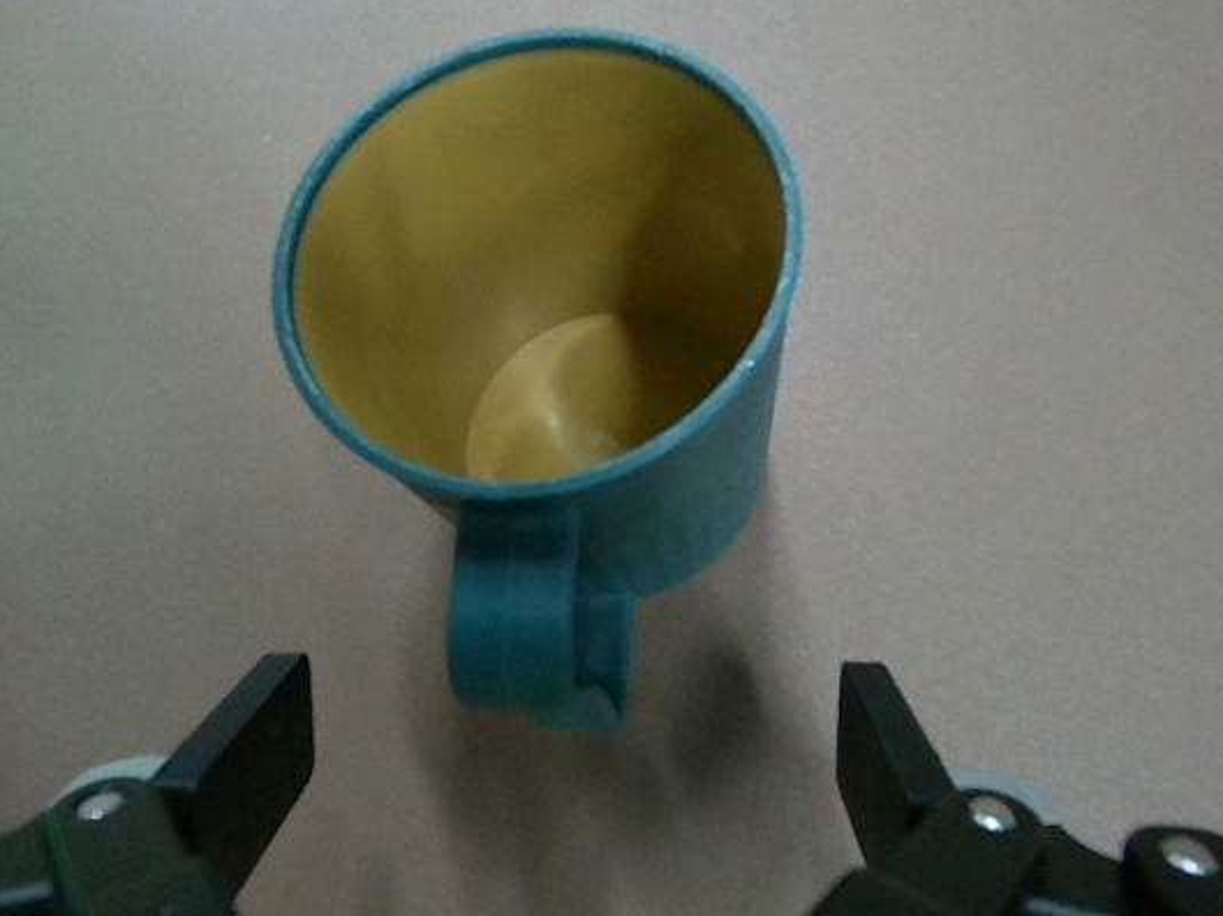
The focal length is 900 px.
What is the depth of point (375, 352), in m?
0.168
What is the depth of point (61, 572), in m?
0.220
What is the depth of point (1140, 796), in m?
0.177
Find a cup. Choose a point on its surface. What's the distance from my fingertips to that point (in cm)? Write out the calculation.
Where the fingertips would meet: at (577, 709), depth: about 16.4 cm
Cup: at (542, 246), depth: about 20.1 cm
Forward = object depth - fingertip depth = 20.1 - 16.4 = 3.7 cm
Right of the fingertips: about -1.0 cm
Down from the fingertips: about -9.0 cm
Distance = sqrt(forward^2 + right^2 + down^2) = sqrt(3.7^2 + (-1.0)^2 + (-9.0)^2) = 9.8 cm
